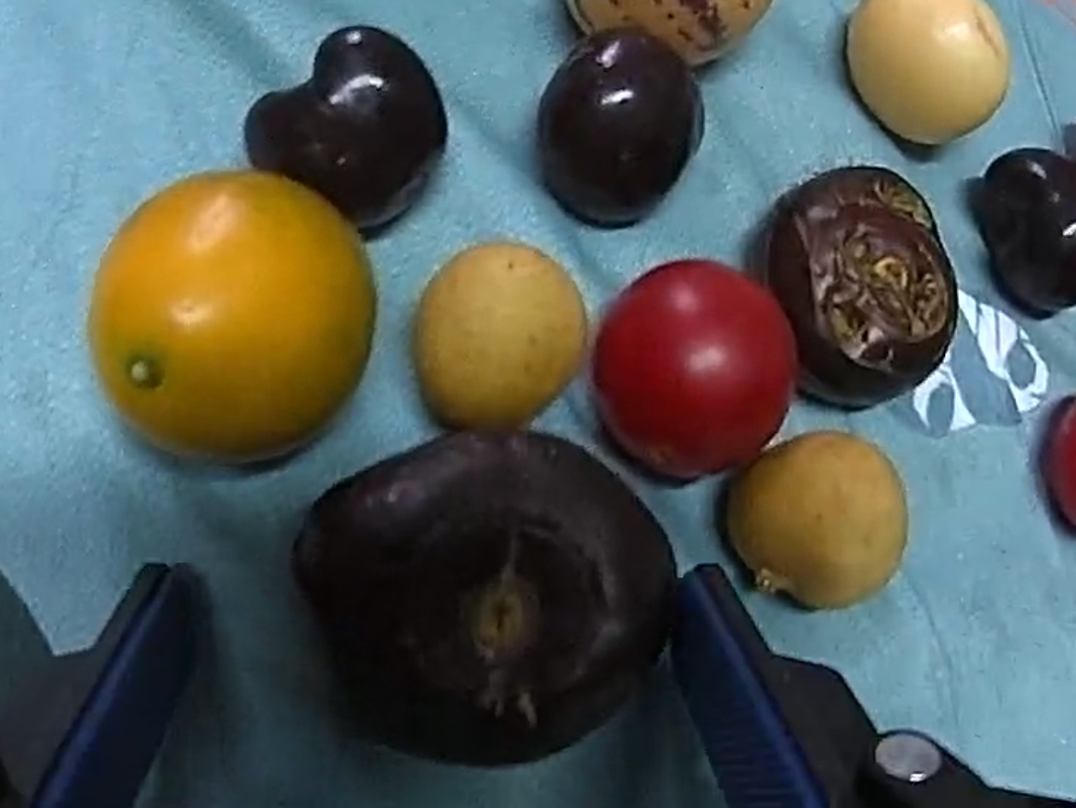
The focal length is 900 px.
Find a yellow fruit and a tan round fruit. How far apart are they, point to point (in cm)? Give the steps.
Yellow fruit: pixel (237, 303), depth ≈ 10.1 cm
Tan round fruit: pixel (498, 322), depth ≈ 12.2 cm
Difference across the image ≈ 3.1 cm
Depth difference = 12.2 - 10.1 = 2.1 cm
Straight-line distance = √(difference across the image² + depth difference²) = √(3.1² + 2.1²) = 3.7 cm
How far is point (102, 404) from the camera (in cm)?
12.7
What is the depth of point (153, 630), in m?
0.10
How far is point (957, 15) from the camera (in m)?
0.15
